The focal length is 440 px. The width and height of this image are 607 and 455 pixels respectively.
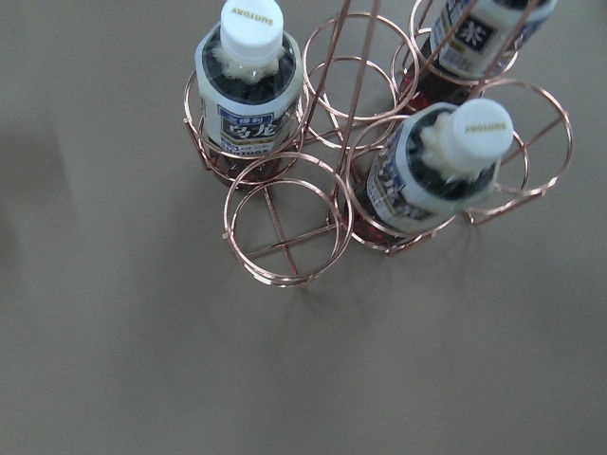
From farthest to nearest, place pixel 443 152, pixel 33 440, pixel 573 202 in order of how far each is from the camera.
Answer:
pixel 573 202
pixel 33 440
pixel 443 152

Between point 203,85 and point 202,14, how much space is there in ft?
0.818

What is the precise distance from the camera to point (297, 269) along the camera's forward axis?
0.399 metres

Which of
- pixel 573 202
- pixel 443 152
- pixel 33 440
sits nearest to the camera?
pixel 443 152

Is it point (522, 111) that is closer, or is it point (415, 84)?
point (415, 84)

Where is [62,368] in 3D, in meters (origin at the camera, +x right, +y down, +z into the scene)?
(-0.205, 0.117, 0.372)

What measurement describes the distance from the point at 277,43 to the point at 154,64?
0.259 metres

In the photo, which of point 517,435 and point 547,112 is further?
point 547,112

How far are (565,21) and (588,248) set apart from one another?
0.818 ft

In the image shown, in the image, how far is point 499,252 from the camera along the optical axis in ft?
1.353

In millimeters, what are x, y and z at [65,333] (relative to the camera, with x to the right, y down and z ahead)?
(-205, 89, 379)

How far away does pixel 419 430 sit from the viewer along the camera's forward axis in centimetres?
37.4

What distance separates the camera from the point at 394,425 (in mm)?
374

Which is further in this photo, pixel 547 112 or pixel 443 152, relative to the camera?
pixel 547 112

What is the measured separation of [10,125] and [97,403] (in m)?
0.272

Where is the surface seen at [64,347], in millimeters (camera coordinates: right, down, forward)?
(-204, 100, 376)

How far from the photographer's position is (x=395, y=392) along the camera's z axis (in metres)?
0.380

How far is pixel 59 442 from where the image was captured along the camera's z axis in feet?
1.180

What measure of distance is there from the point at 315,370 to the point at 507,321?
0.588 feet

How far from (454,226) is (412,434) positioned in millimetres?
189

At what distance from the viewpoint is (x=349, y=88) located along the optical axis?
0.445 metres

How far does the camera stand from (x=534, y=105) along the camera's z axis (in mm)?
448

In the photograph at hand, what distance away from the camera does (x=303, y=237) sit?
406 mm
